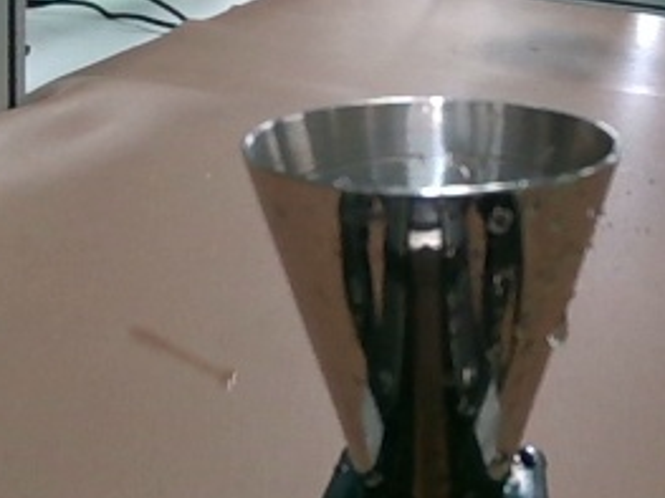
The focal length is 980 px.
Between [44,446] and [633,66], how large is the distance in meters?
0.976

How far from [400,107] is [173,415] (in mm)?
264

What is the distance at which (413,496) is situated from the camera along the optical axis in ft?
0.391

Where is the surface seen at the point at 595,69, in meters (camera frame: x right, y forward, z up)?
(0.311, 1.122, 0.213)

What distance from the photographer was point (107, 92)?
0.808m

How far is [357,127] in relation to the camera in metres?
0.132

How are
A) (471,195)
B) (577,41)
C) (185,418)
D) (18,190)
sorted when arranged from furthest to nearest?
(577,41), (18,190), (185,418), (471,195)

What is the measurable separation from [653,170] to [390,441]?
2.184 ft

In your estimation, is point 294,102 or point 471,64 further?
point 471,64

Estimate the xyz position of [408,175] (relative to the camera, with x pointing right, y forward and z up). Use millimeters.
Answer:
(10, 133, 10)

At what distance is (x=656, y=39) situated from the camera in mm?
1396

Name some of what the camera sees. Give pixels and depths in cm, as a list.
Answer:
- cup [428, 233]: 10.1 cm

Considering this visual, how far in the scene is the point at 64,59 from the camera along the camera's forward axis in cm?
94.6

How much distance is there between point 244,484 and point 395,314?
0.246 m

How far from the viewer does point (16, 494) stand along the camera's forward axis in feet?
1.086

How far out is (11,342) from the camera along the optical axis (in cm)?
42.3

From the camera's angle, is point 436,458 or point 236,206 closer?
point 436,458

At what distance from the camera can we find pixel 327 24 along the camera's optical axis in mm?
1227
